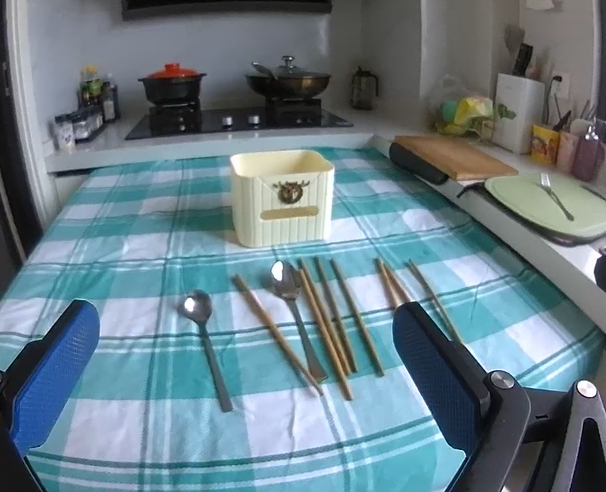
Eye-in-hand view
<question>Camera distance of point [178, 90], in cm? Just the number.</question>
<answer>104.9</answer>
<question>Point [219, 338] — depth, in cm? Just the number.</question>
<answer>39.9</answer>
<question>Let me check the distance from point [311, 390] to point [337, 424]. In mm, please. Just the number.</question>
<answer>50</answer>
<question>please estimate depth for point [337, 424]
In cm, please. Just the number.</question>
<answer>30.7</answer>
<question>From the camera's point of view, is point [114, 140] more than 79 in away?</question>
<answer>no</answer>
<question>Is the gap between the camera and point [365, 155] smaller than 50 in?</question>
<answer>yes</answer>
